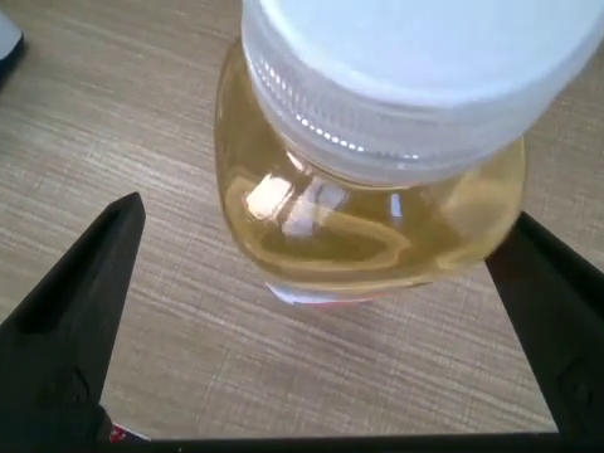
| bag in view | N |
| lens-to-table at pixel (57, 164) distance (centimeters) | 22.5 |
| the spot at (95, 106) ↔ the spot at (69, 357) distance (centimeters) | 20.9 |
